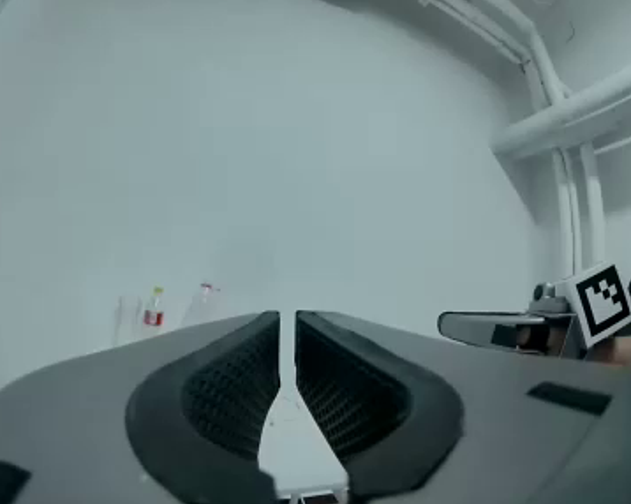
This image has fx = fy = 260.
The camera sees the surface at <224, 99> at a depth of 95.0 cm.
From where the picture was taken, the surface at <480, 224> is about 146.8 cm away.
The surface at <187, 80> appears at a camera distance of 88.9 cm.
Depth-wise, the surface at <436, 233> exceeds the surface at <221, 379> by 124.7 cm.
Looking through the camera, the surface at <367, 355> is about 8.2 cm away.
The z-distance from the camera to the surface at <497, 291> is 150.3 cm.
